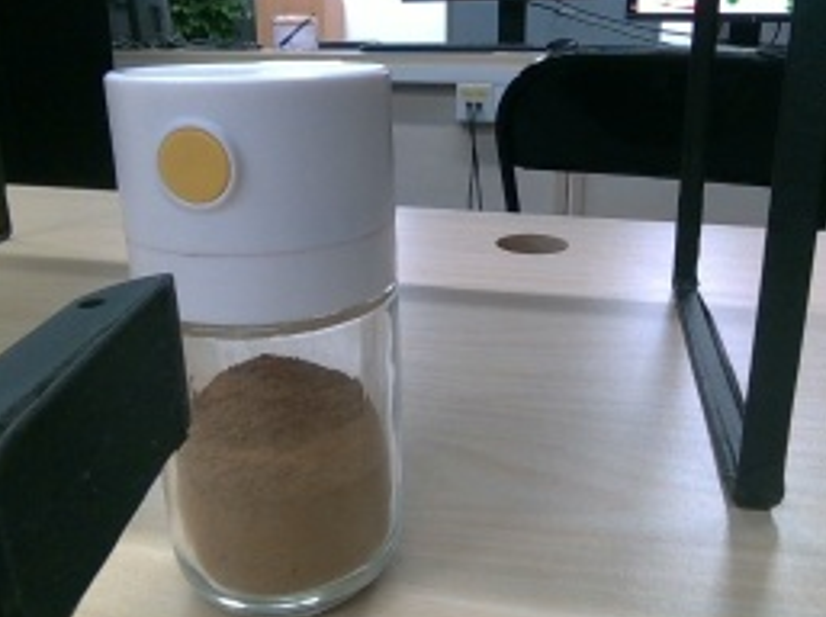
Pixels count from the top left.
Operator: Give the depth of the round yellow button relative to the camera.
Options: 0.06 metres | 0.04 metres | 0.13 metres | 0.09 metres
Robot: 0.13 metres
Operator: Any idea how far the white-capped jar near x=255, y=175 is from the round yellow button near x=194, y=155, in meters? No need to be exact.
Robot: 0.01 metres
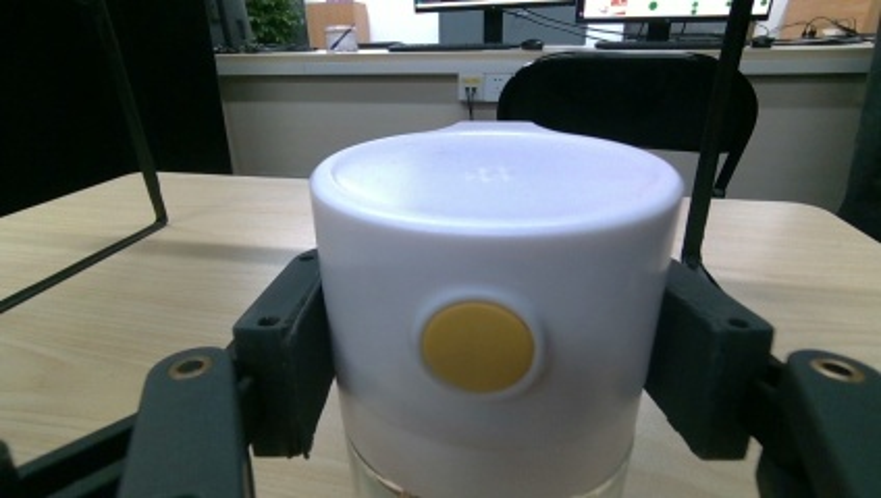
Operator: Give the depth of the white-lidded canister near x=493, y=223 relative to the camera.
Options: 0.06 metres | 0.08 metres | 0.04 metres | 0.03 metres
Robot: 0.06 metres
